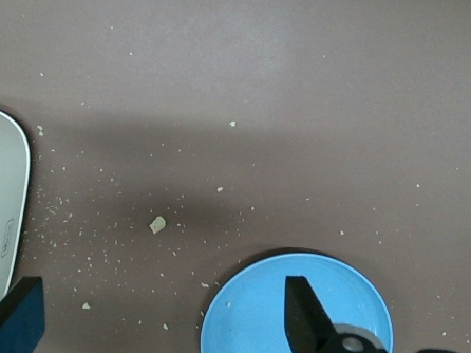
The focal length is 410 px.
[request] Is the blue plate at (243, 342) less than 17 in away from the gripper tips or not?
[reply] yes
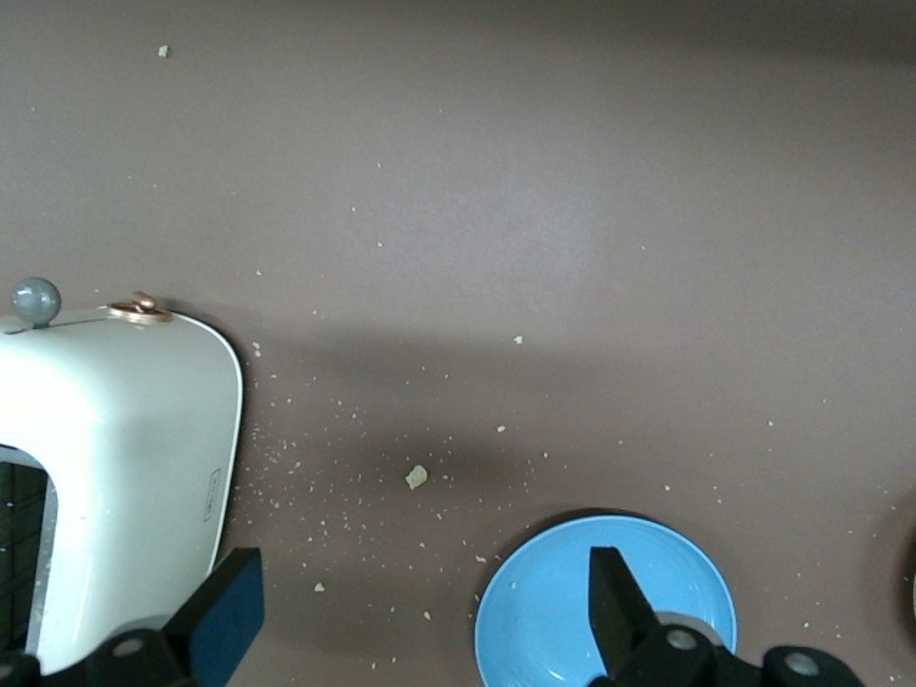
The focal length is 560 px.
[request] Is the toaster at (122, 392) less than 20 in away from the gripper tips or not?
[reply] yes
